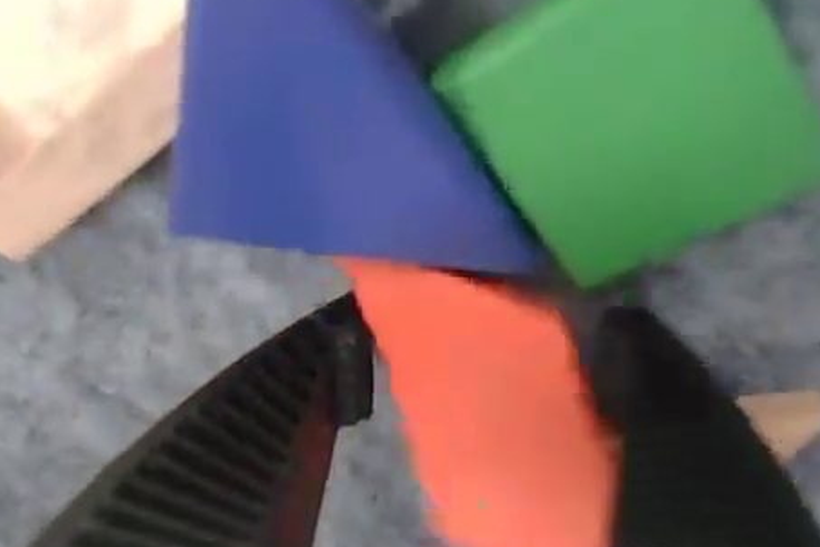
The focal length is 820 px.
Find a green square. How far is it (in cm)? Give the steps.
Location: (636, 98)
Edges: (499, 176), (779, 32)
Apparent size = √((779 − 499)² + (176 − 32)²) = 315 px
Physical size ≈ 3.4 cm
Distance from the camera = focal length × physical size ÷ apparent size = 820 × 3.4 ÷ 315 = 8.9 cm
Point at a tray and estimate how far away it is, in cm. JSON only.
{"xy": [93, 143], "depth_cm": 10.0}
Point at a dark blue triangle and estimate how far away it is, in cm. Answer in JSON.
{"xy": [301, 118], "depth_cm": 7.4}
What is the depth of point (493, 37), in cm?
9.3
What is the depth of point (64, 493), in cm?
14.9
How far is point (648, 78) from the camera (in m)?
0.09
